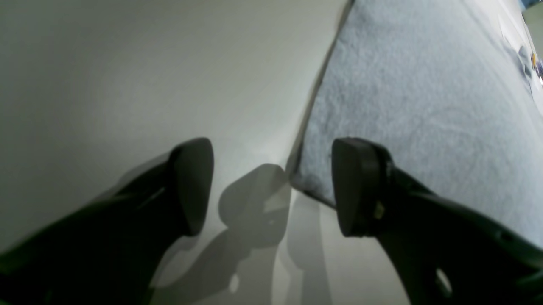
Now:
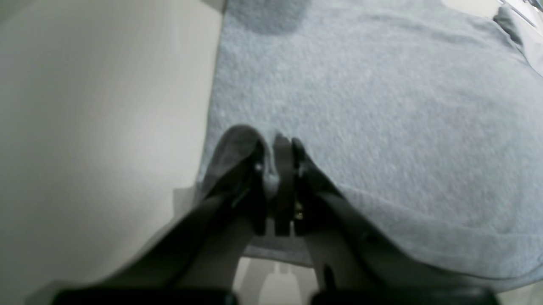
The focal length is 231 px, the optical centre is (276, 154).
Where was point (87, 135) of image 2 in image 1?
out of view
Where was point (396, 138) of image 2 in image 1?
[456, 100]
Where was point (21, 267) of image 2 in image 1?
[125, 26]
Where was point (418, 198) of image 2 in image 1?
[466, 153]
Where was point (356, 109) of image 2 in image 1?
[432, 61]
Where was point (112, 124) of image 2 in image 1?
out of view
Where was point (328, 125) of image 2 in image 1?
[412, 60]
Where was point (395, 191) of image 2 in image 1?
[452, 139]
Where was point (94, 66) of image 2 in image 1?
out of view
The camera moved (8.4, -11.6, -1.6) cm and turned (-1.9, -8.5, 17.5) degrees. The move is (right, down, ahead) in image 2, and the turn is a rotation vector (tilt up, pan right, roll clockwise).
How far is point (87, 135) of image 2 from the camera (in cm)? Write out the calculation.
Same point in image 1: out of view, so can't triangulate
Depth ~ 17.1 cm
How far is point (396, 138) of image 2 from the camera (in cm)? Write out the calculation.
Same point in image 1: (456, 100)
Lens distortion: small
With the camera's turn undone = (456, 100) rotated by (1.9, 8.5, -17.5) degrees = (490, 19)
Shift in y = 19 - 138 = -119 px
Pixels from centre = 19 - 154 = -135 px
Depth = (focal length * move down - pixels from centre * move ahead) / shift = (231 * (-11.6) - (-135) * (-1.6)) / (-119) = (-2679.6 - 216) / (-119) = -2895.6 / (-119) = 24.3 cm
